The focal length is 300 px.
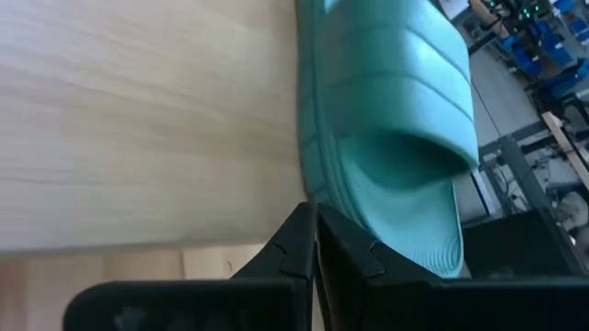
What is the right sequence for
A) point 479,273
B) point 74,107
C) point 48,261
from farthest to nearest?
point 479,273 → point 48,261 → point 74,107

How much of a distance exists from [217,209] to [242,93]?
5.7 centimetres

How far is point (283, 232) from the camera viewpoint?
0.080 m

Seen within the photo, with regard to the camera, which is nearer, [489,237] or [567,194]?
[489,237]

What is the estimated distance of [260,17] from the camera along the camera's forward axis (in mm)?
171

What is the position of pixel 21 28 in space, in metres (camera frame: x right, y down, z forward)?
(-0.086, -0.042, 0.094)

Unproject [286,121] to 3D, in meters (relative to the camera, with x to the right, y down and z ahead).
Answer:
(-0.003, -0.020, 0.143)

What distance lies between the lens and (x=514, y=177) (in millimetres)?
2417

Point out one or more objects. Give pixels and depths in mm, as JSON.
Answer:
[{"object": "teal slide", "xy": [390, 119], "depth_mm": 118}]

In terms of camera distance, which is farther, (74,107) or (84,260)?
(84,260)

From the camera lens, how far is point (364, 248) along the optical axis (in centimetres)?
7.2

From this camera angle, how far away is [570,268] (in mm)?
1648

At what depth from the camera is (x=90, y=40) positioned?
0.106 metres

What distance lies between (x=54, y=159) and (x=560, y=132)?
2.841 meters

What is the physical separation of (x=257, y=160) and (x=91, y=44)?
0.238ft

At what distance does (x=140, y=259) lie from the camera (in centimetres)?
21.7

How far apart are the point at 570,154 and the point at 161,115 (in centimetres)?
284.0

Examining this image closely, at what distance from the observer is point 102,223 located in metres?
0.085
